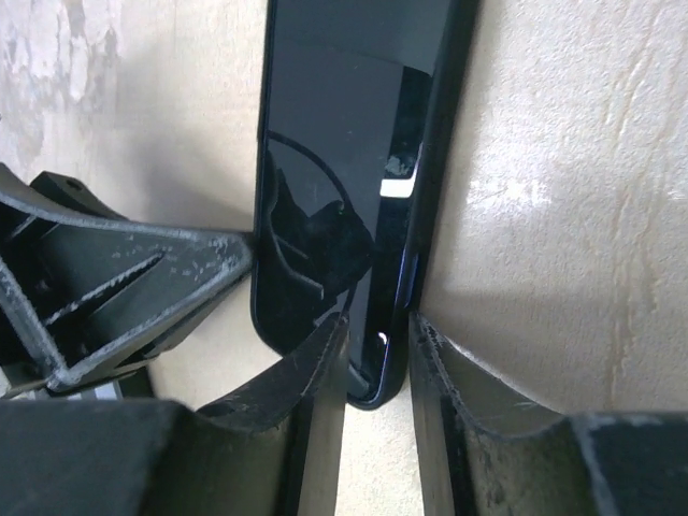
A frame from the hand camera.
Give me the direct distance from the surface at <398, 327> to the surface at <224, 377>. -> Around 13.5 centimeters.
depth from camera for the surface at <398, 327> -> Around 15.2 centimeters.
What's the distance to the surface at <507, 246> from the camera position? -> Around 12.9 centimeters.
